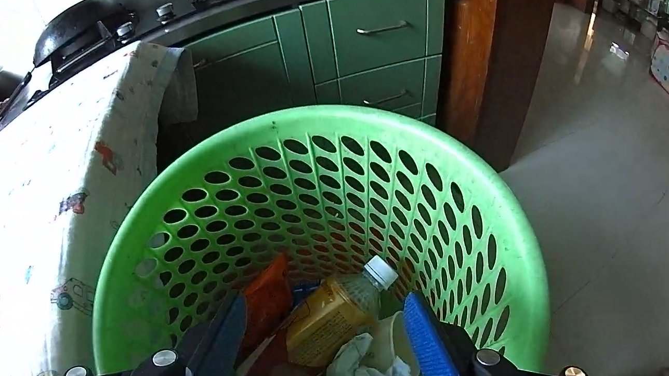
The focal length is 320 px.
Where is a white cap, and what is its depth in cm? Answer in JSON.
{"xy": [377, 268], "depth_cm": 28.2}
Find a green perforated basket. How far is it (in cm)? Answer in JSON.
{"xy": [333, 186], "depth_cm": 28.6}
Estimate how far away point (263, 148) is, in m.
0.253
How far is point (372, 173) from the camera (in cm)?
26.0
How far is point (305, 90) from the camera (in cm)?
72.9
